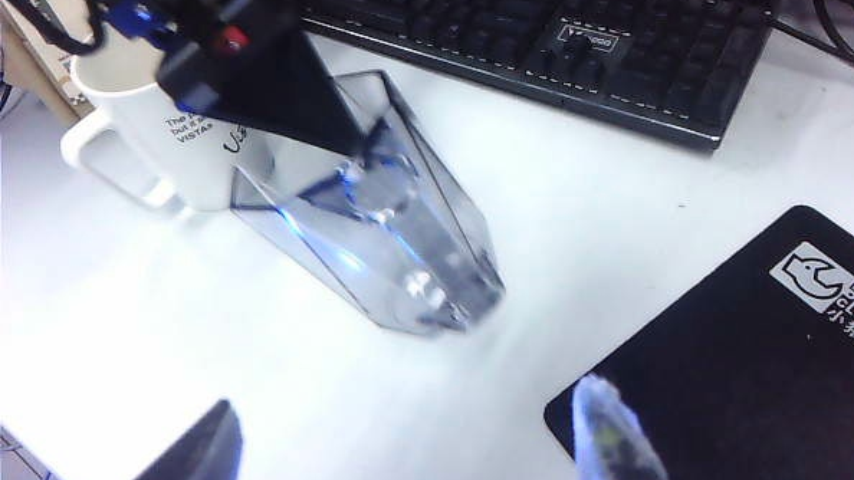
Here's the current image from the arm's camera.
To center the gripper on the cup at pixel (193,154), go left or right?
I'm going with left.
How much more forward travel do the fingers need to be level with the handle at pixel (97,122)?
Roughly 26 cm.
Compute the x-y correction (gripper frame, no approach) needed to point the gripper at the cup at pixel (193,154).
To center the cup at pixel (193,154) on the tool axis, the gripper moves 17 cm to the left and 13 cm down.
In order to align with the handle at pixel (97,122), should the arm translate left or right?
Left, judging by the image.
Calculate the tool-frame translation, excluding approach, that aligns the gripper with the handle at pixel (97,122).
Move the gripper 21 cm to the left and 10 cm down.
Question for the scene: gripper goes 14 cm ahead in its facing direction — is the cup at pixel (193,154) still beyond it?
yes
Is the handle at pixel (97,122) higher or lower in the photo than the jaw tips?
The handle at pixel (97,122) is higher in the photo.
